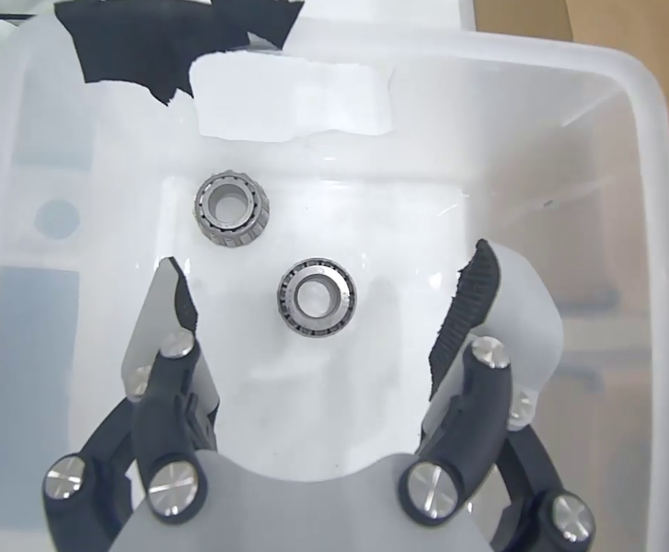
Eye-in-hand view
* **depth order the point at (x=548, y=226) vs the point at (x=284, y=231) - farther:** the point at (x=284, y=231)
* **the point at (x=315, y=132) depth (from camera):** 5.6 in
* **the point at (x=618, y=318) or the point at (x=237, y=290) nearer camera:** the point at (x=618, y=318)
